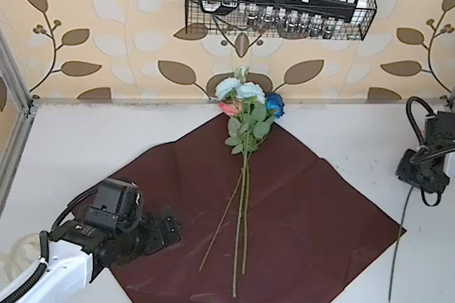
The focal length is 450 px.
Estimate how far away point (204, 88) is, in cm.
123.5
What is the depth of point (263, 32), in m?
1.115
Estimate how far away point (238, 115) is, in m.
1.157
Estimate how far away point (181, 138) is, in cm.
115.7
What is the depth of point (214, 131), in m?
1.159
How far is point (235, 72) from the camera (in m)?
1.194
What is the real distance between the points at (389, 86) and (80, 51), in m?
0.823
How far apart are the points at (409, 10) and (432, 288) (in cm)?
61.8
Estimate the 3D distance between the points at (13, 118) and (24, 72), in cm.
14.2
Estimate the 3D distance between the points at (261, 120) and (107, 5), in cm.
45.2
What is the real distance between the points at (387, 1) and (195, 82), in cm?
51.0
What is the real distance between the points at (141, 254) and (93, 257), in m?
0.196
